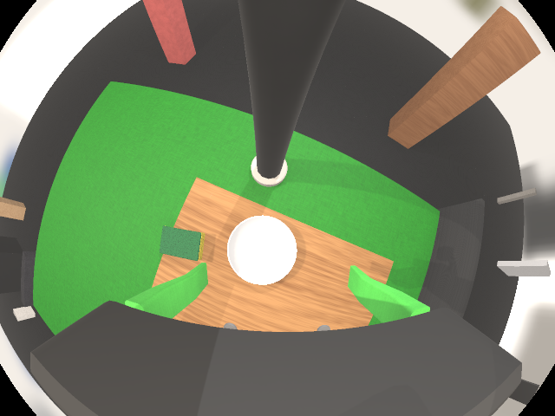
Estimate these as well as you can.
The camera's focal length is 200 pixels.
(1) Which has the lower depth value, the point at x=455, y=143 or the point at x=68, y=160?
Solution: the point at x=68, y=160
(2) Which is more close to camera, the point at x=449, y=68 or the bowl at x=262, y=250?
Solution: the bowl at x=262, y=250
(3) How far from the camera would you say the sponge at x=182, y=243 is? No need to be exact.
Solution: 413 mm
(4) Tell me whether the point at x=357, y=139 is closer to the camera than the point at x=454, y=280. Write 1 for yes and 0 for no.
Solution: 0
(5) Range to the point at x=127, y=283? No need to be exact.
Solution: 412 mm
